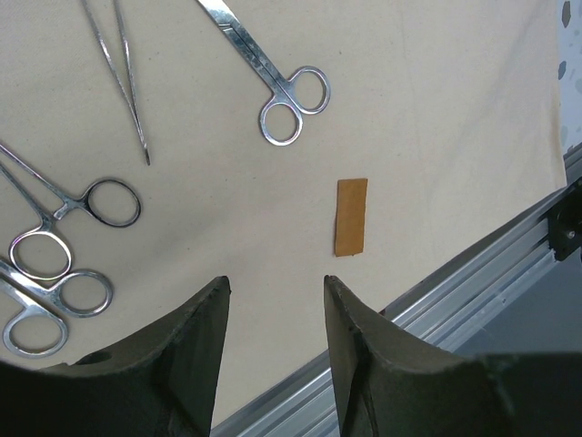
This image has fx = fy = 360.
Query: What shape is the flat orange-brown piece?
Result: It is a narrow rectangle.
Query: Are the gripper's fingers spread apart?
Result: Yes, there is an open gap between them.
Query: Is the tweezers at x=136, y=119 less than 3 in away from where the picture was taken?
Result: No.
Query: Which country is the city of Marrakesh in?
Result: Morocco
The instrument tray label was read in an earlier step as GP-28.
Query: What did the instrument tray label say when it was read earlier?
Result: GP-28
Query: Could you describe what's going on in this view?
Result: Several shiny metal instruments with finger loops and a pair of tweezers lie on a pale beige surface, along with a flat orange-brown piece. Two dark gripper fingers reach in from the bottom, and grey metal rails run along the lower right.
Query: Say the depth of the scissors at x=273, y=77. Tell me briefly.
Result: It's about 8.0 in away.
